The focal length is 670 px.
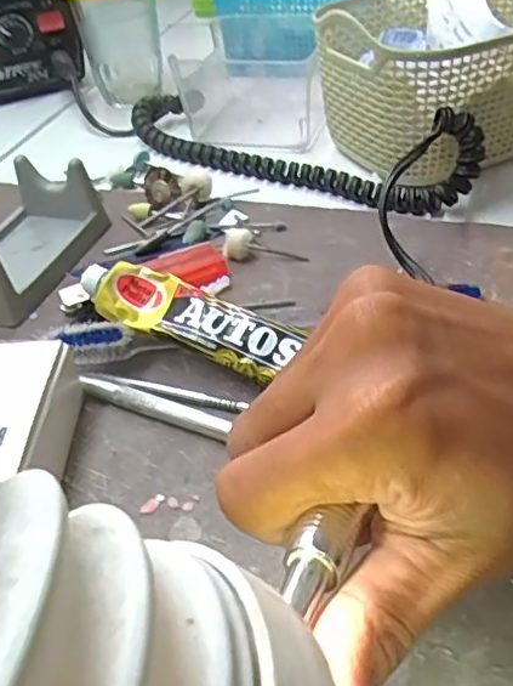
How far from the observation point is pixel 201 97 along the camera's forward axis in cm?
47.3

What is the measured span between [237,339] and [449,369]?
12.0 centimetres

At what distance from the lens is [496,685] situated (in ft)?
0.60

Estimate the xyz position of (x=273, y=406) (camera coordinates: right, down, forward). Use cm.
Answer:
(0.4, 1.6, 17.8)

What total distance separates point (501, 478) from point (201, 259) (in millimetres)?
208

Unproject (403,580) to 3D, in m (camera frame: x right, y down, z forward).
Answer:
(0.033, 0.052, 0.153)

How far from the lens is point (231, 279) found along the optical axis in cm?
32.9

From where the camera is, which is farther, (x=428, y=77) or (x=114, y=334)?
(x=428, y=77)

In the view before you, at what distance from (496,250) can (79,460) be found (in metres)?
0.22

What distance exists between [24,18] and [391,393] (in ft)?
1.65

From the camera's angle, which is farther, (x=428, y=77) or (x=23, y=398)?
(x=428, y=77)

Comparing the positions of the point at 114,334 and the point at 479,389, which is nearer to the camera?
the point at 479,389

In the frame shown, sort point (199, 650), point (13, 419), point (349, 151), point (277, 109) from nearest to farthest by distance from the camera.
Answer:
point (199, 650)
point (13, 419)
point (349, 151)
point (277, 109)

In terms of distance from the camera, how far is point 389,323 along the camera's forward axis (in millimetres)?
160

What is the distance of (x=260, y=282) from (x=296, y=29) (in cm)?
23.1

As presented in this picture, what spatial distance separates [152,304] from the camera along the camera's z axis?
0.29 meters

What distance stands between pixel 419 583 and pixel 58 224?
0.29 meters

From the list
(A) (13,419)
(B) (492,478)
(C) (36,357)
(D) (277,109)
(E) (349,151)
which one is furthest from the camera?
(D) (277,109)

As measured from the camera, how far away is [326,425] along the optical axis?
0.505 ft

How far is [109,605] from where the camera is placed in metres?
0.07

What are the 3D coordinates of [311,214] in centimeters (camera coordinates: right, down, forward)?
(3.0, -7.2, 37.0)

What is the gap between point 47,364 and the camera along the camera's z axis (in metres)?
0.25

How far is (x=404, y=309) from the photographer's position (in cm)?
16.4
